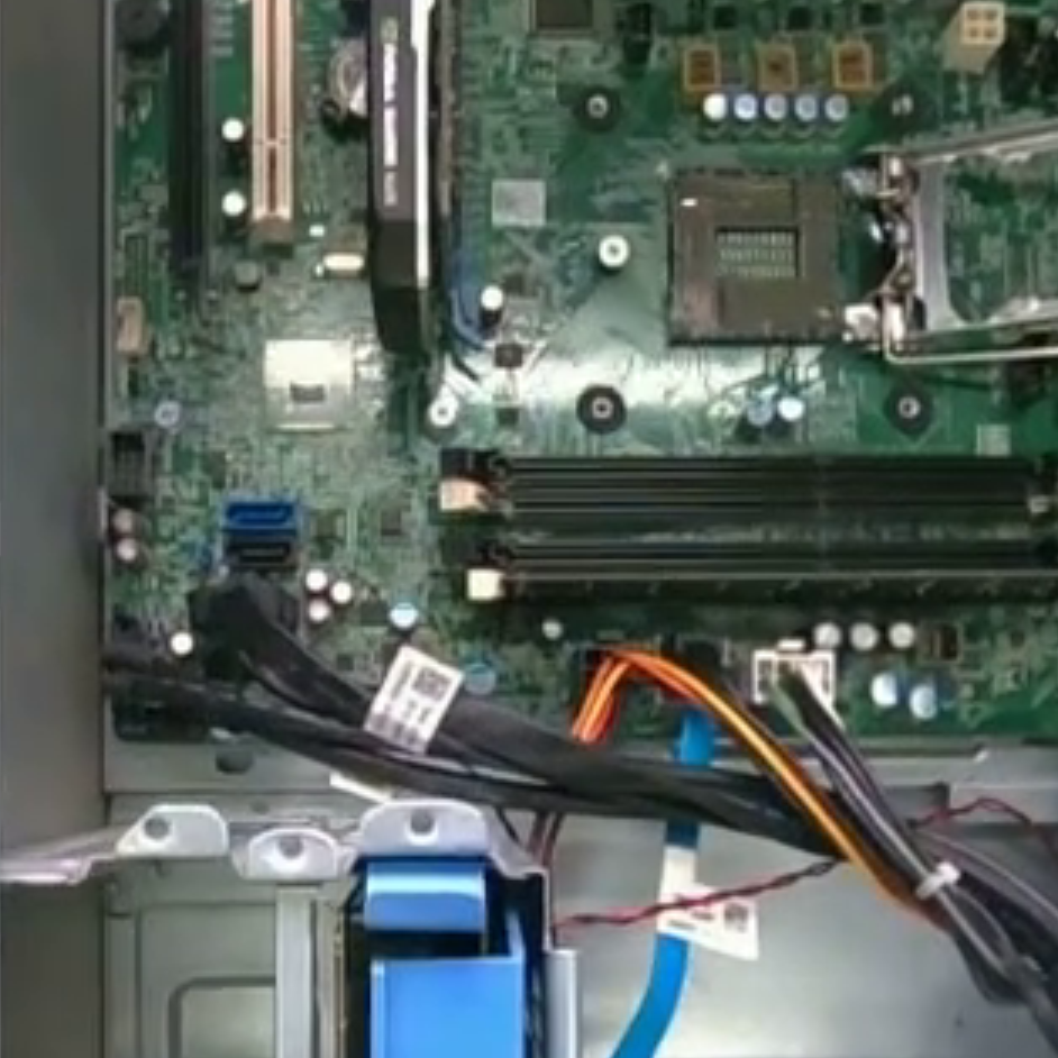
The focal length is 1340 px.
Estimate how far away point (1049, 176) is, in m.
0.33
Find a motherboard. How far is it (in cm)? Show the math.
Location: (712, 315)
Endpoints: (112, 326), (1042, 326)
Span in pixels = 1042 - 112 = 930 px
Physical span: about 22.1 cm
Depth = focal length * physical span / span in pixels = 1340 * 22.1 / 930 = 31.8 cm
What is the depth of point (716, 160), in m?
0.33
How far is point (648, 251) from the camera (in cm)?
32.8
